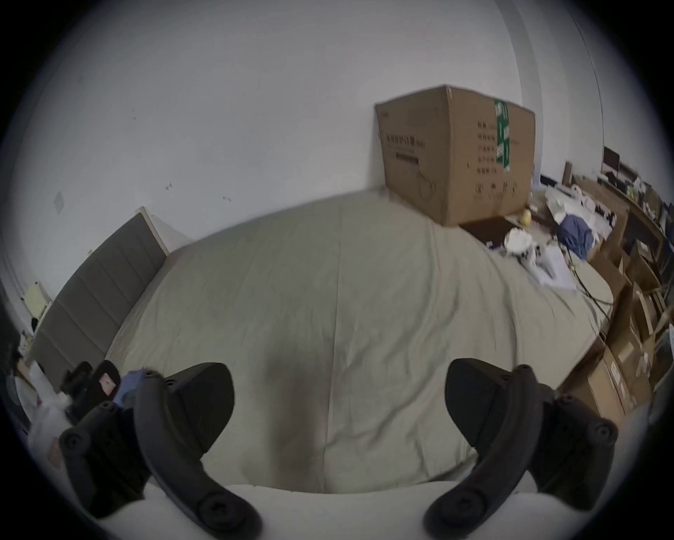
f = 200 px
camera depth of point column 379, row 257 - 0.57 m.
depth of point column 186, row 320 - 0.50 m.
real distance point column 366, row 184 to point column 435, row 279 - 0.84 m.
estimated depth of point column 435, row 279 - 0.46 m.
